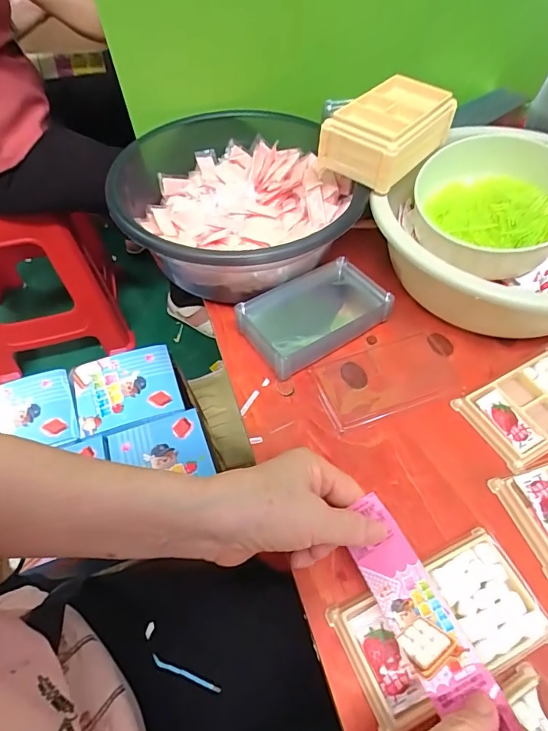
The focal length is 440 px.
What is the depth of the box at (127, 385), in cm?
74.7
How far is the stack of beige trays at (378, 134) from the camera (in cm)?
45.8
